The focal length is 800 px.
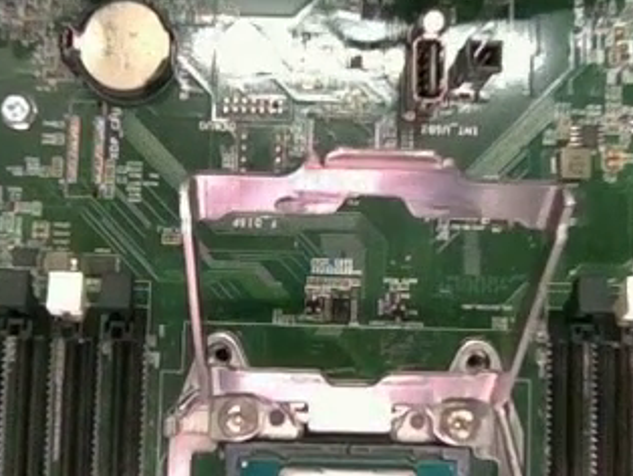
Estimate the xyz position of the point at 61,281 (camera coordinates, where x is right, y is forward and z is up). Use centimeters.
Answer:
(-5.0, 15.5, -0.8)

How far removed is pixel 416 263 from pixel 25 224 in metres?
0.086

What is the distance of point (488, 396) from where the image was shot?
0.564 feet

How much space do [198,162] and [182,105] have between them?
0.52 inches

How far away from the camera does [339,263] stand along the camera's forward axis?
17.6 cm

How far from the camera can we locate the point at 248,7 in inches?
7.09

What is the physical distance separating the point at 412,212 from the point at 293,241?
0.027 metres

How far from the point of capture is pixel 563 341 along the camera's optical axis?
0.569 ft

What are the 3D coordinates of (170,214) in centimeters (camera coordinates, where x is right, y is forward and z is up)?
(-3.2, 17.5, 0.5)

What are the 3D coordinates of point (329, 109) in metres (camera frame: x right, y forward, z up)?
(0.003, 0.179, 0.028)

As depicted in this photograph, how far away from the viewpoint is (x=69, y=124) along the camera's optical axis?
0.176m

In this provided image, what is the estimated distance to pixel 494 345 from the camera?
17.5cm

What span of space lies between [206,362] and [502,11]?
103 millimetres

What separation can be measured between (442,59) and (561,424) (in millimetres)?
81

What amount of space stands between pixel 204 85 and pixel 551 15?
80 millimetres

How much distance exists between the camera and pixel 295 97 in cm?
17.9

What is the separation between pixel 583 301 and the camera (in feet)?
0.522

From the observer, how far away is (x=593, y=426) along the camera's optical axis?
0.171m
